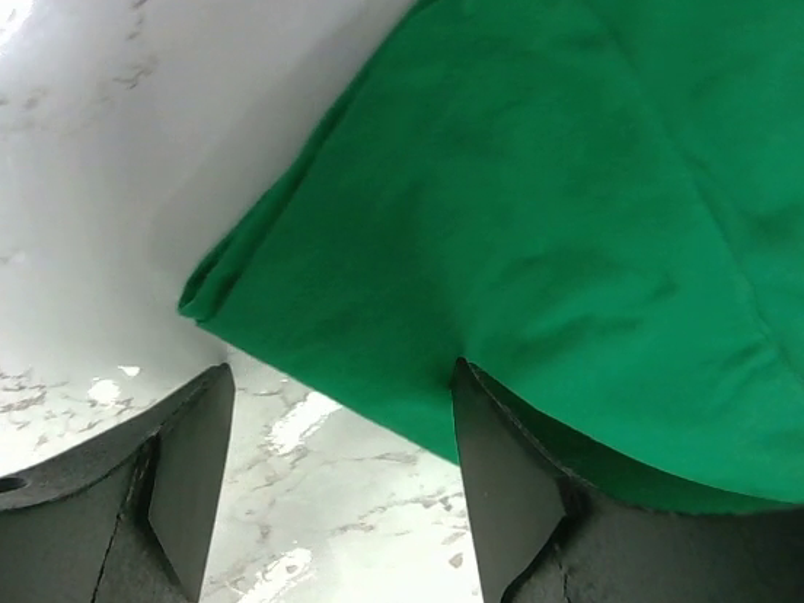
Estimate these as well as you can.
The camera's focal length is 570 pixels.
The distance from the gripper fingertips to the green cloth at pixel (x=549, y=192) is what? Use millimetres.
Answer: 73
